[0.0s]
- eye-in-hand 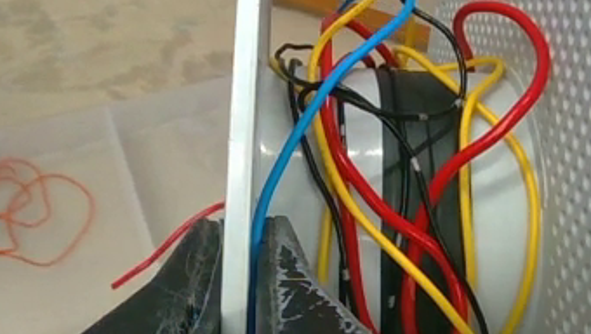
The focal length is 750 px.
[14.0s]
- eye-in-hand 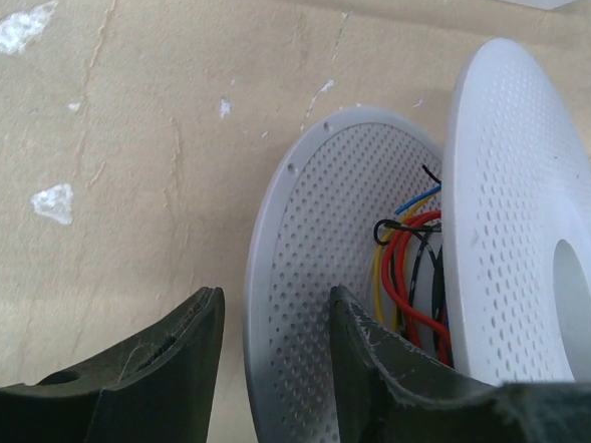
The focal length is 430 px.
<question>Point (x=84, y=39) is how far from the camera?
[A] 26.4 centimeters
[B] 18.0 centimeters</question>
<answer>[B]</answer>
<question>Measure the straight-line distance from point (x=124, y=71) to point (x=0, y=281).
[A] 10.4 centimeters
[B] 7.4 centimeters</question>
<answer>[A]</answer>
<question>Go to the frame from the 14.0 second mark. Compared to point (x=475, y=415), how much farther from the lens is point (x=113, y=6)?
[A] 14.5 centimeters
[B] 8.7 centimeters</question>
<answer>[A]</answer>
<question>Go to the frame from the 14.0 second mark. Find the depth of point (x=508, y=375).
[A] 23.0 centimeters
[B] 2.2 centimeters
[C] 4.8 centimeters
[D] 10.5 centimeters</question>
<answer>[D]</answer>
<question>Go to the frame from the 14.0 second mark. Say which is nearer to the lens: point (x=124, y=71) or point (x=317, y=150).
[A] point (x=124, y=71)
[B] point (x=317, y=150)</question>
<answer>[B]</answer>
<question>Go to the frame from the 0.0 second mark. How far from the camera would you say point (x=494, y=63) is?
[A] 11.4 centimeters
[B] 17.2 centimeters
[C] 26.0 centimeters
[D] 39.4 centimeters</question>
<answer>[B]</answer>
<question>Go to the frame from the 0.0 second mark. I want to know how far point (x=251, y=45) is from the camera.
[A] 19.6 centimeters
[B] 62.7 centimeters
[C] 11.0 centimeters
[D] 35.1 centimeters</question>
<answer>[C]</answer>
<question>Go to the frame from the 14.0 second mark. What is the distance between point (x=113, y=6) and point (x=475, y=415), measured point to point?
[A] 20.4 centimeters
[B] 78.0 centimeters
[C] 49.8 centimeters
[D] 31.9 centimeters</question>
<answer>[A]</answer>
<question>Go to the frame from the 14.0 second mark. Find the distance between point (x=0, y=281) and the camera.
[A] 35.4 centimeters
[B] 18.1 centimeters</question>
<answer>[B]</answer>
